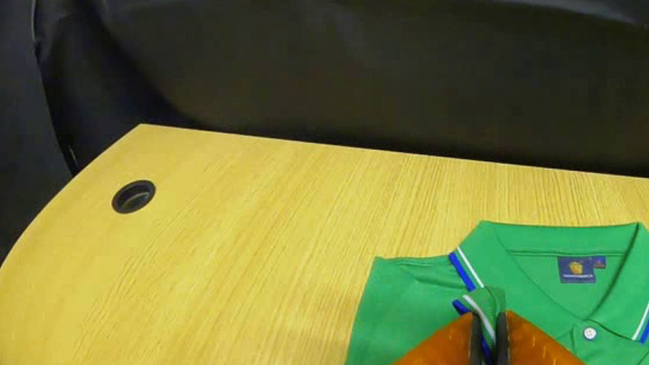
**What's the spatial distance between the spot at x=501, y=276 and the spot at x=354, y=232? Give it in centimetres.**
11.4 cm

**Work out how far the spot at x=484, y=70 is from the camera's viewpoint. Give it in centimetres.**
27.9 cm

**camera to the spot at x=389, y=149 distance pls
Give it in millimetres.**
380 mm

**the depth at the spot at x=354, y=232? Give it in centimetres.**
27.9 cm

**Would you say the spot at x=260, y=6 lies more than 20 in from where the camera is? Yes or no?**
no

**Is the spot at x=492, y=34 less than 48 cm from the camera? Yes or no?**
yes

